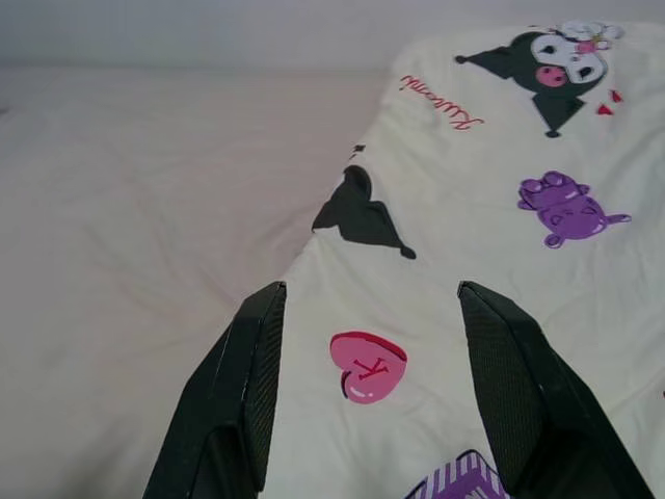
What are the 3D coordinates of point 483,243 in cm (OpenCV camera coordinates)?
(15.5, -0.3, 44.3)

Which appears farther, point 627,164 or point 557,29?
point 557,29

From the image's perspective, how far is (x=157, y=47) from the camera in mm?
965

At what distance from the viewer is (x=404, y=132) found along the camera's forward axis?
58.1 centimetres

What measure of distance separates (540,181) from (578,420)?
0.48 metres

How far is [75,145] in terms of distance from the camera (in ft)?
2.75

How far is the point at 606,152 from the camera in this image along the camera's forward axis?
0.51 m

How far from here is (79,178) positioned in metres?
0.79

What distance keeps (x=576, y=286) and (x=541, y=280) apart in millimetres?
29

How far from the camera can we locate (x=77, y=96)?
0.95 meters

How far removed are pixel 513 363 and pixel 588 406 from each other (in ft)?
0.05

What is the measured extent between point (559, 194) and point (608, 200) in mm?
49

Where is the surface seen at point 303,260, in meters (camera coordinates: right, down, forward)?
(-0.033, 0.015, 0.448)

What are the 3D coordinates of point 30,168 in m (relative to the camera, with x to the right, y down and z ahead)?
(-0.593, -0.151, 0.814)

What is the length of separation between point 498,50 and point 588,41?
4.97 inches

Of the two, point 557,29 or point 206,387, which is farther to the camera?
point 557,29

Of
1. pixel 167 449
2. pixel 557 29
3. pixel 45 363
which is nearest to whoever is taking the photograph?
pixel 167 449

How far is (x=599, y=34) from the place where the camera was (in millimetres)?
630

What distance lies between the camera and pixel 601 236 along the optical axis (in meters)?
0.43

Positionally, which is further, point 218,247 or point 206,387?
point 218,247

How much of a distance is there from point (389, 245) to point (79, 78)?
0.96 metres

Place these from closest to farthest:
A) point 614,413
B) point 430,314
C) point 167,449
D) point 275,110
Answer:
point 167,449 < point 614,413 < point 430,314 < point 275,110

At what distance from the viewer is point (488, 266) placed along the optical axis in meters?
0.42
